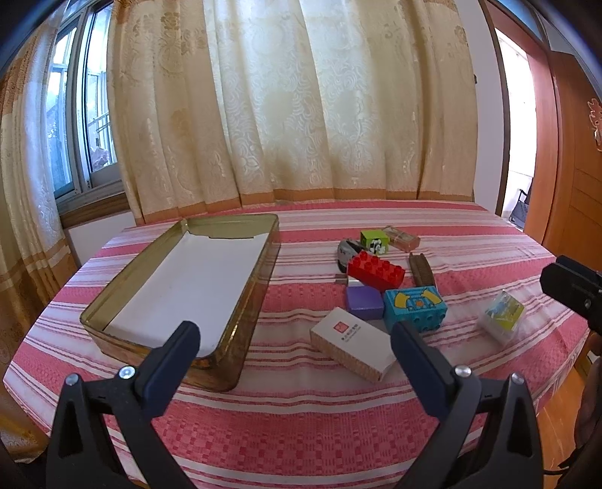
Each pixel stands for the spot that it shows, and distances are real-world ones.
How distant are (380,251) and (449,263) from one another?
12.2 cm

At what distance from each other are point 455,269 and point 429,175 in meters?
0.392

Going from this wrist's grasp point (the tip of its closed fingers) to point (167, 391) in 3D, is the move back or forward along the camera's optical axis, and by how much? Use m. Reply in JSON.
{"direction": "back", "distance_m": 0.063}

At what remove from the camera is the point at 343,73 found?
410mm

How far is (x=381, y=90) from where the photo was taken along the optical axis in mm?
446

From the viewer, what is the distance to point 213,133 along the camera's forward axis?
1.536 ft

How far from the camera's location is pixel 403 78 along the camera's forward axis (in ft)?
1.345

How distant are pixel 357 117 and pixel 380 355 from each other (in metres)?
0.531

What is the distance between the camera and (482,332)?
0.188m

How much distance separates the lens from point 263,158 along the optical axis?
1.728 feet

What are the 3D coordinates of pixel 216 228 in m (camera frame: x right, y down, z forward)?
(-0.147, -0.055, 0.410)

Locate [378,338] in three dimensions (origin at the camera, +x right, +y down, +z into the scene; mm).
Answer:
(73, 71, 182)

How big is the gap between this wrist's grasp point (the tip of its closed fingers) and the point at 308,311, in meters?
0.125

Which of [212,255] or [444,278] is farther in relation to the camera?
[212,255]

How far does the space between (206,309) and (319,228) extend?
10.88 inches

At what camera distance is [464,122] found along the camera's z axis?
45.6 centimetres

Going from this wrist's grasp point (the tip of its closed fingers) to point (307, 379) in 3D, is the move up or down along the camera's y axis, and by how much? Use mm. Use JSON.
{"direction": "down", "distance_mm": 70}

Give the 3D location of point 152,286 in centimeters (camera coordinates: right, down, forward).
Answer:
(-21.1, 4.3, 29.4)

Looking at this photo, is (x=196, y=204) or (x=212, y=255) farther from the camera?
(x=196, y=204)

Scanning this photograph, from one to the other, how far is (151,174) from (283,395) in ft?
1.971

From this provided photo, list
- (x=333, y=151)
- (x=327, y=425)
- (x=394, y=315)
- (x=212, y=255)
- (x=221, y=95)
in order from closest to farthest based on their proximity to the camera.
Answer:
(x=327, y=425)
(x=394, y=315)
(x=212, y=255)
(x=221, y=95)
(x=333, y=151)

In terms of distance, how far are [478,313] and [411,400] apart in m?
0.156

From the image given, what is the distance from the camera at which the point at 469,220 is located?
46.8 centimetres

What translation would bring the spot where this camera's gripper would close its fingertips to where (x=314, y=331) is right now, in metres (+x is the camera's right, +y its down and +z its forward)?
(0.018, 0.031, 0.068)

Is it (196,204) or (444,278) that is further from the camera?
(196,204)

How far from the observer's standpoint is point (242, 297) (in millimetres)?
203

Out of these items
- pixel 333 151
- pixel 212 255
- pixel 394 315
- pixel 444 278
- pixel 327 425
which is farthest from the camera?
pixel 333 151
